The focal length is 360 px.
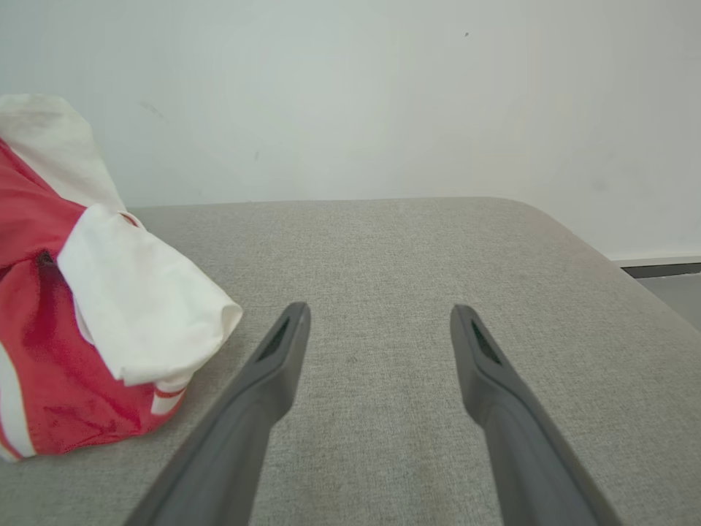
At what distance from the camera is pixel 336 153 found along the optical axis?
0.68 meters

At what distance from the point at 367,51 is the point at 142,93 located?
0.37m

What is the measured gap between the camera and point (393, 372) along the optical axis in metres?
0.22

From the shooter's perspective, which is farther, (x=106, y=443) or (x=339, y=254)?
(x=339, y=254)

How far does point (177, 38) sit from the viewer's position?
56.0cm

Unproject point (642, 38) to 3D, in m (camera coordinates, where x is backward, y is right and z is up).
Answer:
(-0.584, 0.524, 0.407)

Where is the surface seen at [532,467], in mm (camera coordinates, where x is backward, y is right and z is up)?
(-60, 32, -36)

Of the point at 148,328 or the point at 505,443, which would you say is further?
the point at 148,328

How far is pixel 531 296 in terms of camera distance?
0.919 feet

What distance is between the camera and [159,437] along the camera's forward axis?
186 millimetres

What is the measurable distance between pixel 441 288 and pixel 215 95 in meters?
0.53

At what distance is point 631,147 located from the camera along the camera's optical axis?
702 mm

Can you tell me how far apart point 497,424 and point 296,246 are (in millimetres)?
279

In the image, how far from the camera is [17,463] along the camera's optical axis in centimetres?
17.9

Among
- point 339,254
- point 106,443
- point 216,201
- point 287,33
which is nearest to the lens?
point 106,443

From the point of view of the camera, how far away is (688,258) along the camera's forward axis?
0.87 meters

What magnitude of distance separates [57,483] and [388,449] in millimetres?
154

